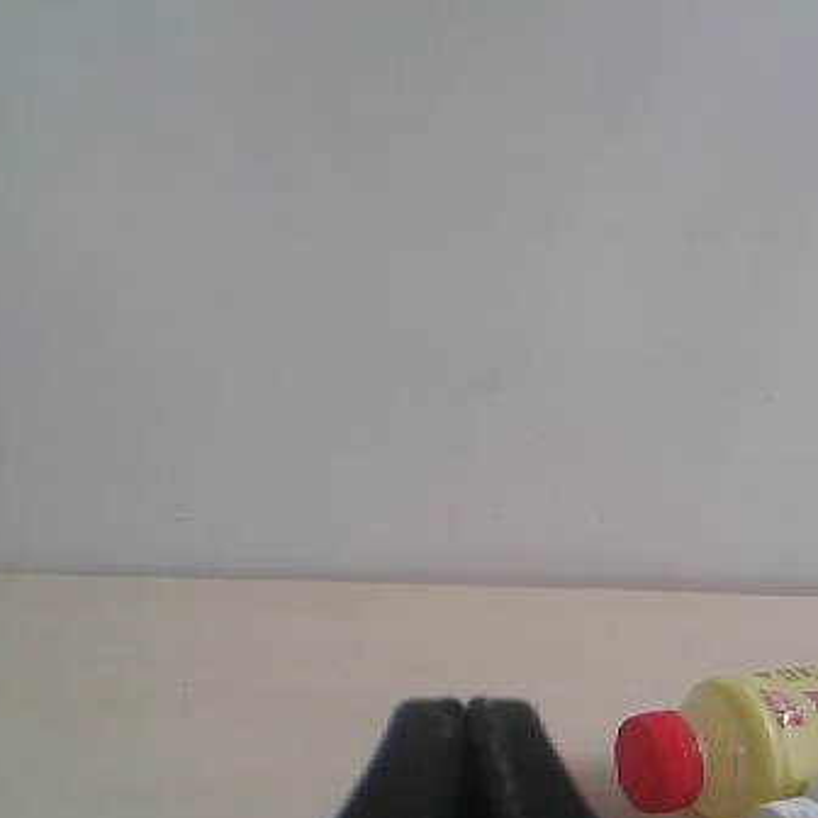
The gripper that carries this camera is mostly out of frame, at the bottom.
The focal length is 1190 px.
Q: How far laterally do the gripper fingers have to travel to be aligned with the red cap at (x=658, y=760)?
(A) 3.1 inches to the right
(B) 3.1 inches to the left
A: (A)
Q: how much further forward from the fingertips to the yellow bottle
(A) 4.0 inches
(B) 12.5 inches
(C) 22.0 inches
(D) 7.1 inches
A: (B)
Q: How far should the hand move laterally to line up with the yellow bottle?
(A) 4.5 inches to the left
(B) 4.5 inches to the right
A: (B)
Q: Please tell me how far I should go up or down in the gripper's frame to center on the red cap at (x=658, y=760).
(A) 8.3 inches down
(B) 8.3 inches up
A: (A)
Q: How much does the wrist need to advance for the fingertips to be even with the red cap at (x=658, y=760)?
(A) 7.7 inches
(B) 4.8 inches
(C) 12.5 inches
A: (C)
